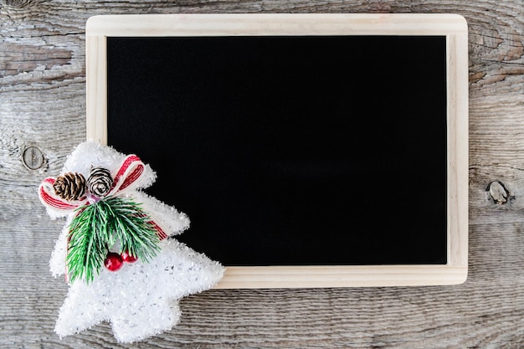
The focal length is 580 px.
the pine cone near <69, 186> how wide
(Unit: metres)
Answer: 0.022 metres
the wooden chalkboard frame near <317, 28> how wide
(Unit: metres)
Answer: 0.241 metres
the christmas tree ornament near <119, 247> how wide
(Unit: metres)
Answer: 0.106 metres
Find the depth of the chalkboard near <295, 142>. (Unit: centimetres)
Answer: 45.0 centimetres
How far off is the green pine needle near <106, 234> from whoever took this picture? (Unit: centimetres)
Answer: 40.4 centimetres
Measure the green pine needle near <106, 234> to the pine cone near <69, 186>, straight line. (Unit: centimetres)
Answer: 4.3 centimetres
